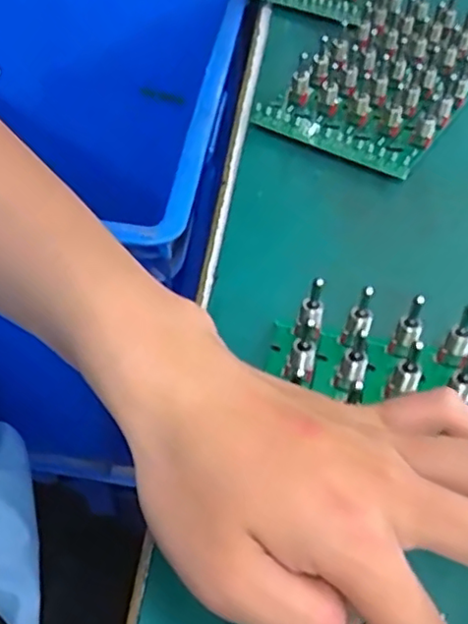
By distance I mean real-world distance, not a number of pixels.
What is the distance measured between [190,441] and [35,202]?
138 millimetres

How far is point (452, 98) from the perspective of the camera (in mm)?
487

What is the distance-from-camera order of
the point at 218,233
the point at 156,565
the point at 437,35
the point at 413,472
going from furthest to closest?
the point at 437,35 > the point at 218,233 > the point at 156,565 > the point at 413,472

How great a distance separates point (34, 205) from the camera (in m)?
0.27

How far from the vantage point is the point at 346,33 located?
551 millimetres

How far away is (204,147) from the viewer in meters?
0.47

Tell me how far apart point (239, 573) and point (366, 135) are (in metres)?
0.36

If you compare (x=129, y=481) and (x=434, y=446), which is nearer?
(x=434, y=446)

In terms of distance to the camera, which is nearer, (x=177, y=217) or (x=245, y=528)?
(x=245, y=528)

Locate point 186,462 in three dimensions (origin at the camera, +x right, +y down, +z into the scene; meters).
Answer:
(-0.016, 0.049, 0.202)

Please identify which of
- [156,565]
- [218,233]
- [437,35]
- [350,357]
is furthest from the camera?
[437,35]

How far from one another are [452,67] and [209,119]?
201 mm

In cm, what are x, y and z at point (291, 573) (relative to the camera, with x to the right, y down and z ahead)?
(1.8, 8.2, 19.5)

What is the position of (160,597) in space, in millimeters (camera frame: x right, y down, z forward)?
(-31, 121, 258)

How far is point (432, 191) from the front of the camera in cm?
43.2

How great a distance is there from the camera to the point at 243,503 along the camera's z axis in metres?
0.19

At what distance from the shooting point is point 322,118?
1.586ft

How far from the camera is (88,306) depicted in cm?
23.4

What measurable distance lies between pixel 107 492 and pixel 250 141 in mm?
414

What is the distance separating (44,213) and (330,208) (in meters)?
0.24

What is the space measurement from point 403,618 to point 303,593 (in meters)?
0.03

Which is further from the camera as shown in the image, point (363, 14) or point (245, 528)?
point (363, 14)

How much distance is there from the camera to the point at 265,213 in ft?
1.56
